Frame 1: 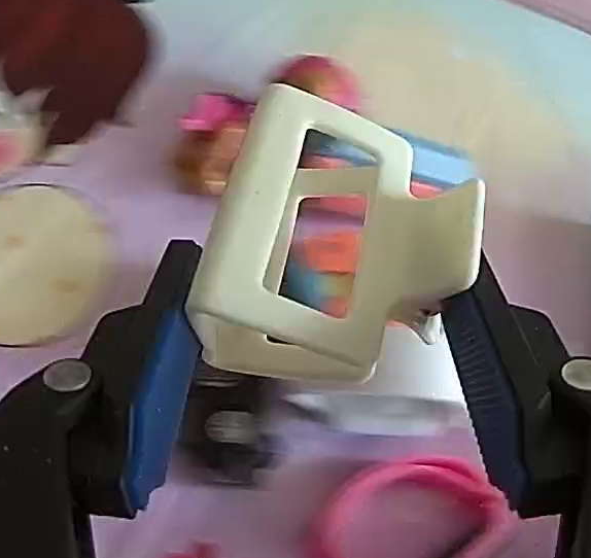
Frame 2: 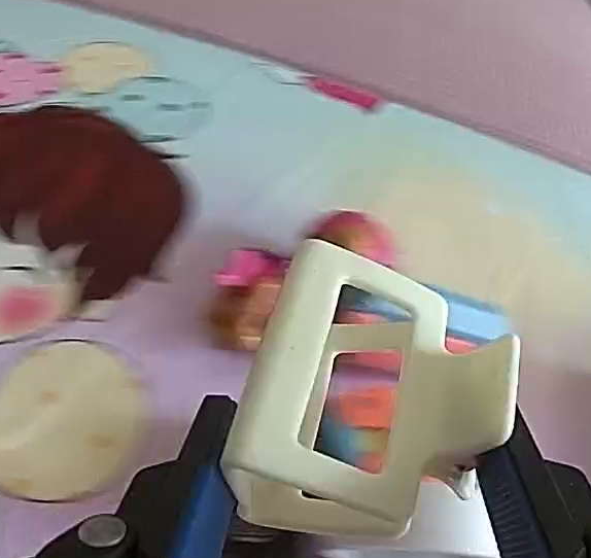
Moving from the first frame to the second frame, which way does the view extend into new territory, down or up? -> up
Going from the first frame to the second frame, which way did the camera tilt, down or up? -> up
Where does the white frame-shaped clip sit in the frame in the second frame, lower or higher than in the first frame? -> lower
